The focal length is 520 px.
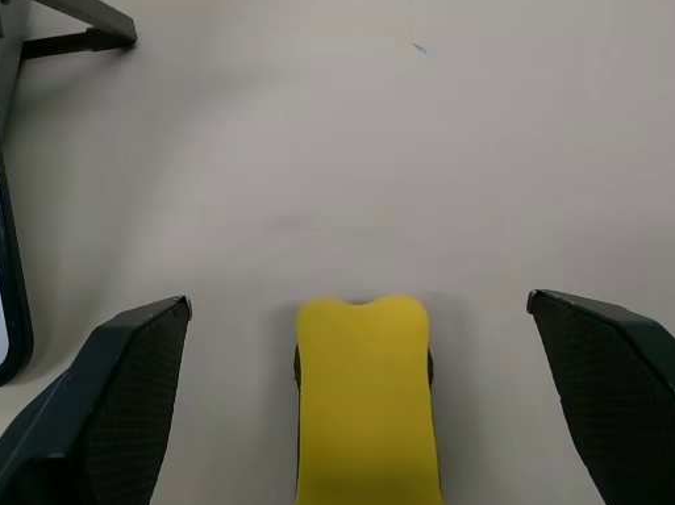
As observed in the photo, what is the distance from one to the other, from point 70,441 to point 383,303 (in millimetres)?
90

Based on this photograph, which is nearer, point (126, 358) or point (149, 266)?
point (126, 358)

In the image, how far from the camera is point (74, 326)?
5.67 inches

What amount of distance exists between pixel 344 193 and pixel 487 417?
76 mm

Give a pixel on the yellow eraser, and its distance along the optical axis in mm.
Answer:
(367, 441), 119 mm

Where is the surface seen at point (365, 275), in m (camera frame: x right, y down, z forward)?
(0.008, 0.007, 0.153)

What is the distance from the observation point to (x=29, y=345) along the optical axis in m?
0.128

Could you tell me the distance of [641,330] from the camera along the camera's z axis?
76 mm

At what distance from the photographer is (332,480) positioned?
0.376 feet

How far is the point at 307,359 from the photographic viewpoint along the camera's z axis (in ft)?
0.418

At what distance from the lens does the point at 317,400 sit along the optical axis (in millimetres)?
123

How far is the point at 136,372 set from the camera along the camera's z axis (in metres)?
0.072

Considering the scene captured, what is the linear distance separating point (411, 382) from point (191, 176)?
0.092 m

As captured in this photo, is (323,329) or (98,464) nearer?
(98,464)

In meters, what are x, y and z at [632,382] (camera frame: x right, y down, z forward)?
(0.041, 0.018, 0.074)

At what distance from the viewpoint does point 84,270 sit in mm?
150

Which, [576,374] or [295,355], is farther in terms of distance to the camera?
[295,355]

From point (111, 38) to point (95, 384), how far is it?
147 mm
